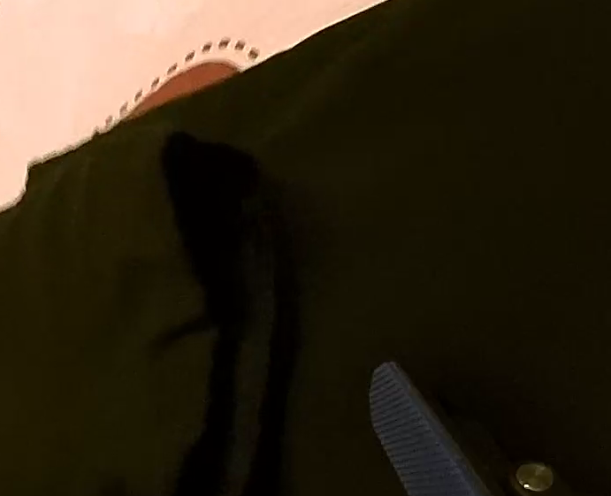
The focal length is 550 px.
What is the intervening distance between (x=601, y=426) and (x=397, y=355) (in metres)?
0.056

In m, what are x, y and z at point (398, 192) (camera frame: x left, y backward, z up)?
(-0.025, -0.146, 0.015)

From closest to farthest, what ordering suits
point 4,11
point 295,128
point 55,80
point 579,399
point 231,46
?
point 579,399, point 295,128, point 231,46, point 55,80, point 4,11

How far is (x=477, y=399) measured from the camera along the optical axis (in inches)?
4.75

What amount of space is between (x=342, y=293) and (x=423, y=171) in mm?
39

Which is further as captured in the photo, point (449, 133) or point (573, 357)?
point (449, 133)

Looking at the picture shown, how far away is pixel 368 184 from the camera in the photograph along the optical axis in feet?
0.500

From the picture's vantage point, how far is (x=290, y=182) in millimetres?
166

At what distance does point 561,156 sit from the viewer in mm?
122

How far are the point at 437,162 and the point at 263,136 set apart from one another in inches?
2.43

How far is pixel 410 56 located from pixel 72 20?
0.323 metres

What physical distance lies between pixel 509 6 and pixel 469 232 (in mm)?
66

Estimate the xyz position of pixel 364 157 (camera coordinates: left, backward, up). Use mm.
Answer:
(-17, -155, 25)

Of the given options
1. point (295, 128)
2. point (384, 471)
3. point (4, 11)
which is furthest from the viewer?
point (4, 11)

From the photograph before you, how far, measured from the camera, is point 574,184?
0.119 m

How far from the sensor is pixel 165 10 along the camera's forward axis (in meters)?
0.275

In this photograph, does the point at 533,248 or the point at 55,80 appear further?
the point at 55,80

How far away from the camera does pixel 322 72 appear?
0.551 feet

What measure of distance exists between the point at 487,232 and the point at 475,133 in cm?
2.7

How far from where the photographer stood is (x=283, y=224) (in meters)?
0.165

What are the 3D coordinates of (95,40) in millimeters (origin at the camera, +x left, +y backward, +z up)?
(136, -326, 140)

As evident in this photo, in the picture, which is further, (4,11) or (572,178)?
(4,11)

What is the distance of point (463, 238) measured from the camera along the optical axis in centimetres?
13.3
